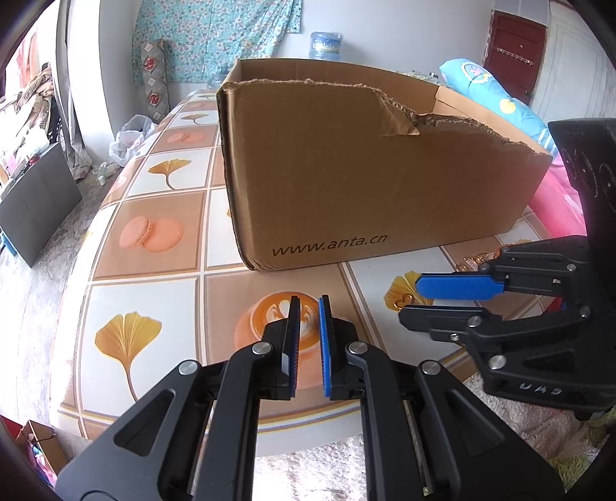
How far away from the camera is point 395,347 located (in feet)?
0.409

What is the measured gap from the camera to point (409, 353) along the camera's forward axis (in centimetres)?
12.2

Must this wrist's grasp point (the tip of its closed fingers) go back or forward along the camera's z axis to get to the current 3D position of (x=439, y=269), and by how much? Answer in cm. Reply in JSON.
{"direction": "forward", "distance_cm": 3.7}

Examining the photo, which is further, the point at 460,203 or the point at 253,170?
the point at 460,203

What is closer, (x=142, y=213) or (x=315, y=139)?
(x=315, y=139)

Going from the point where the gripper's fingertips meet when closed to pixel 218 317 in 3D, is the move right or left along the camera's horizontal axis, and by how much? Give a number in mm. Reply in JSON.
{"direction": "left", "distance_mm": 53}

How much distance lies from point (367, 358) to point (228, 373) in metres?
0.046

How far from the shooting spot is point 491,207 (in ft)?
0.527

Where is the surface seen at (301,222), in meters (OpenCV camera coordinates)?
(-0.005, -0.012, 0.125)

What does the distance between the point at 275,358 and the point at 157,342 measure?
0.084m

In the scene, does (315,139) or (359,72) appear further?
(359,72)

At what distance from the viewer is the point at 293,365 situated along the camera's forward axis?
0.247ft

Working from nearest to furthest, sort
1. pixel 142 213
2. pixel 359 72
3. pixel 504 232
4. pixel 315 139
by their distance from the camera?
pixel 315 139
pixel 142 213
pixel 504 232
pixel 359 72

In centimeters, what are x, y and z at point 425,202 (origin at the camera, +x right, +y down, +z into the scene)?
(7.3, -2.7, 13.5)

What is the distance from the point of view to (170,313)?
0.122m

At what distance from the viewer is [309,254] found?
14.8 cm

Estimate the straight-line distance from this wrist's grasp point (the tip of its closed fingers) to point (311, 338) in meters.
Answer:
0.018

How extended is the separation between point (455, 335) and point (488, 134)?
0.116 meters

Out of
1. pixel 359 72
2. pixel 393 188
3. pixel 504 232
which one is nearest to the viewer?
pixel 393 188

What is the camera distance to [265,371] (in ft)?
0.236

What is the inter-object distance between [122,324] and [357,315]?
0.497ft

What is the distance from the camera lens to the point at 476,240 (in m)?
0.196

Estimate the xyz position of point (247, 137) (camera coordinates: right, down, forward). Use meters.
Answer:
(-0.024, -0.041, 0.082)

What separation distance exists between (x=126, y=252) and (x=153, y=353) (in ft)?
0.290

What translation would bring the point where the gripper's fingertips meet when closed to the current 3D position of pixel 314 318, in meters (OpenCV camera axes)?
(0.003, 0.008, 0.004)

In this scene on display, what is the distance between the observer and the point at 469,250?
0.186 meters

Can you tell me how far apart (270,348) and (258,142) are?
78 millimetres
